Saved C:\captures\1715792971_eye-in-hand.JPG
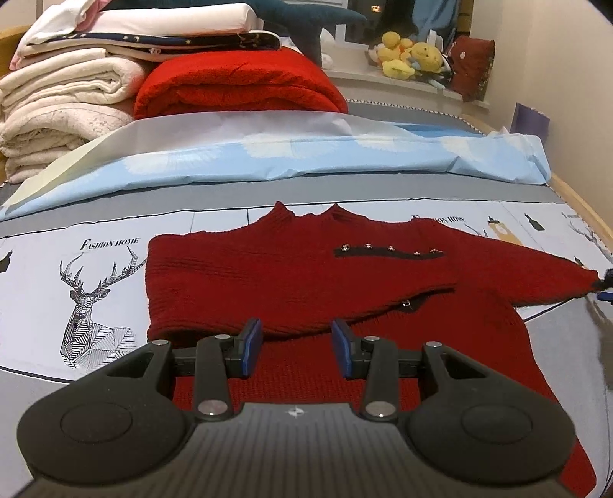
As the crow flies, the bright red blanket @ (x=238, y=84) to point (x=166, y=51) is 27.1 centimeters.
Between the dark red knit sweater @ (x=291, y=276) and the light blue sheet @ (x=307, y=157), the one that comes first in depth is the dark red knit sweater.
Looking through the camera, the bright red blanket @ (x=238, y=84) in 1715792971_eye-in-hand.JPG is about 57.9 centimeters away.
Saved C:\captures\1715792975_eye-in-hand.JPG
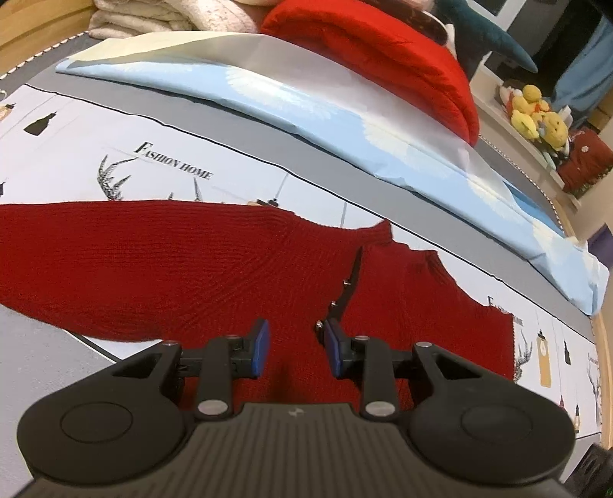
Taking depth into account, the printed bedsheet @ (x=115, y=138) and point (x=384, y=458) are 47.4 centimeters apart.
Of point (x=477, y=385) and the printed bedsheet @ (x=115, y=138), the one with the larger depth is the printed bedsheet @ (x=115, y=138).
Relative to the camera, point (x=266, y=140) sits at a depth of 44.2 centimeters.
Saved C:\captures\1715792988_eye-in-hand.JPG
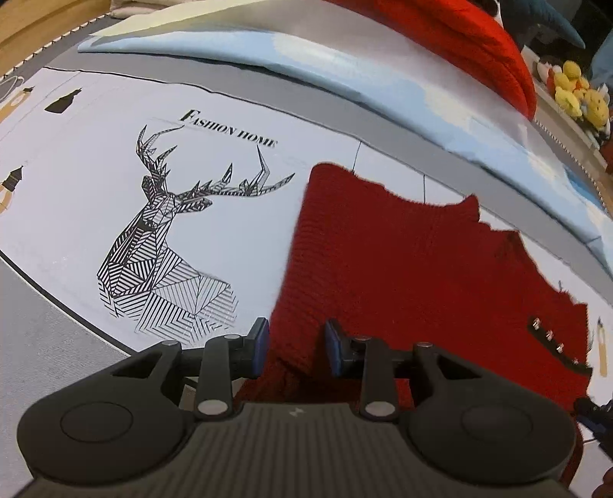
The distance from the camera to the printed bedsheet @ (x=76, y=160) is 24.0 centimeters.
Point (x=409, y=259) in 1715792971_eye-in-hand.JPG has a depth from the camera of 39.0 centimeters.
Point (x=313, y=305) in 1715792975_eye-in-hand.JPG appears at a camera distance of 29.2 centimeters.
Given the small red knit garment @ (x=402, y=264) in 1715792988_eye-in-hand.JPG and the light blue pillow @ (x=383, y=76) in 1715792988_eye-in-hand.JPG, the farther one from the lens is the light blue pillow.
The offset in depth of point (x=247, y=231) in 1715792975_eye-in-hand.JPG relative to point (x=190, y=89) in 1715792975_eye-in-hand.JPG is -11.6 centimeters.
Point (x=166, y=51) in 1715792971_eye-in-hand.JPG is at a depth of 57.0 centimeters.
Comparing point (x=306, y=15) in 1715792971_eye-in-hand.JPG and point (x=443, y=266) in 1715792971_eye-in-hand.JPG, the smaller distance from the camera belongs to point (x=443, y=266) in 1715792971_eye-in-hand.JPG.
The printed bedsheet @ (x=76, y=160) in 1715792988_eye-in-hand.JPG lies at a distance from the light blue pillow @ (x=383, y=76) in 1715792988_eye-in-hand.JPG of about 49.7 centimeters.
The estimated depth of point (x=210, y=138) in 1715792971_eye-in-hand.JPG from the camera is 64.5 centimeters.
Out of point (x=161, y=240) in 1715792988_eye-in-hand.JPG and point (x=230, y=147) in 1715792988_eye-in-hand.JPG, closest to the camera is point (x=161, y=240) in 1715792988_eye-in-hand.JPG.
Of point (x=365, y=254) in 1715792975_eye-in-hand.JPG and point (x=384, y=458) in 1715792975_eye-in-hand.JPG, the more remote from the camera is point (x=365, y=254) in 1715792975_eye-in-hand.JPG.
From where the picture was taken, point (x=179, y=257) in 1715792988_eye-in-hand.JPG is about 22.1 centimeters away.
